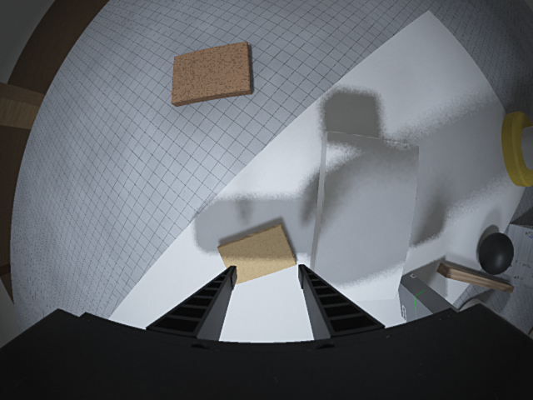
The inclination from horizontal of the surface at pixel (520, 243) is 90 degrees.
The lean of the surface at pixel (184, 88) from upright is 90 degrees.
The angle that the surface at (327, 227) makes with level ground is 0 degrees.
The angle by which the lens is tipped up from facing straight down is 7 degrees.
